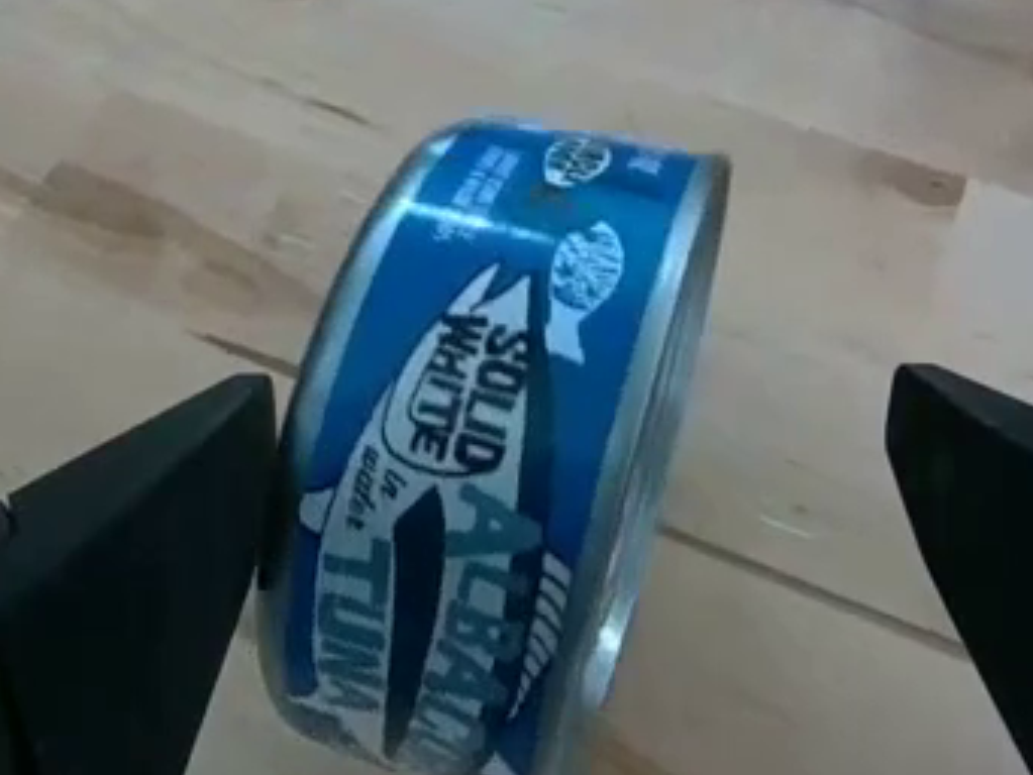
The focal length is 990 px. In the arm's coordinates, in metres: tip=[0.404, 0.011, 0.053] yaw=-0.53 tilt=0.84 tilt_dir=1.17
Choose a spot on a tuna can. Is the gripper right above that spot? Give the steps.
Tuna can: pixel (492, 473)
Going straight down, the gripper lands at: (608, 421)
Gap right in the picture ≈ -0.009 m
Gap up in the picture ≈ -0.010 m
Picture right, in the arm's axes = (cos(yaw), sin(yaw)) = (cos(-0.53), sin(-0.53)) = (0.863, -0.506)
Picture up, in the arm's axes = (-sin(yaw), cos(yaw)) = (0.506, 0.863)
Move = gap right * picture right + gap up * picture up = -0.009 * (0.863, -0.506) + (-0.010) * (0.506, 0.863) = (-0.013, -0.004) m
New position = tip + move = (0.404, 0.011) + (-0.013, -0.004) = (0.391, 0.007) m
Distance to move = sqrt((-0.013)^2 + (-0.004)^2) = 0.014 m
Lined up (within 0.02 m)? 0.014 < 0.02, so yes
